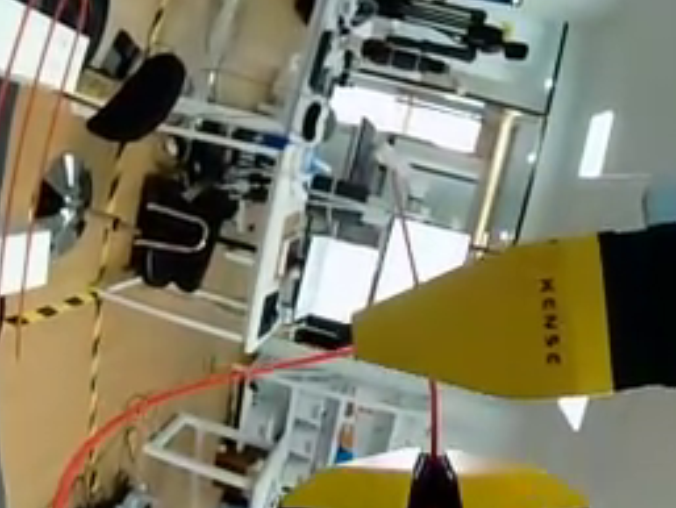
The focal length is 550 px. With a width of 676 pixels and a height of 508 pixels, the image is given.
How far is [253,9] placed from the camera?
309.7 cm

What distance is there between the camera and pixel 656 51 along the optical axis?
11.090ft

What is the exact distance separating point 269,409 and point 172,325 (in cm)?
195.6

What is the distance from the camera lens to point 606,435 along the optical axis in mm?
2918

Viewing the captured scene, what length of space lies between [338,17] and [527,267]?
2.09 meters

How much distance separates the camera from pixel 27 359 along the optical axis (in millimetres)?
1820

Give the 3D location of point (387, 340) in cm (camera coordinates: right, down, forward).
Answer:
(0.9, 1.6, 10.4)

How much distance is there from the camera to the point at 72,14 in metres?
1.08

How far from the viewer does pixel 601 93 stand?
465.7cm

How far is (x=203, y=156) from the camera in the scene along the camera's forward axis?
2887 mm

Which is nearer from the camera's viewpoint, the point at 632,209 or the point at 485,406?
the point at 632,209

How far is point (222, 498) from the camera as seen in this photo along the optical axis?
4.96 meters

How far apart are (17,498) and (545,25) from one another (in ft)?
20.94

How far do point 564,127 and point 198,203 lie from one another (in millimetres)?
5217

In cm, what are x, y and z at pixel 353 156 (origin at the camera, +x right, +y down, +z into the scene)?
(9.4, -60.8, 344.6)

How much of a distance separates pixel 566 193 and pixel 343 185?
9.375 feet

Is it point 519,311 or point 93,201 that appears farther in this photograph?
point 93,201

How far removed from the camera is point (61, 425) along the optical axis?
210.7 centimetres

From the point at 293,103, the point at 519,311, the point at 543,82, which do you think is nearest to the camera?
the point at 519,311

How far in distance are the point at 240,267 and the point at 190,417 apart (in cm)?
117.8

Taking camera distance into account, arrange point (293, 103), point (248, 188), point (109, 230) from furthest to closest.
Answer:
point (248, 188) → point (109, 230) → point (293, 103)

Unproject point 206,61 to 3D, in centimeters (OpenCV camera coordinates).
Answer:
(-68.9, -94.5, 263.2)

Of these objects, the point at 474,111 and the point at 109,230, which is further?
the point at 474,111
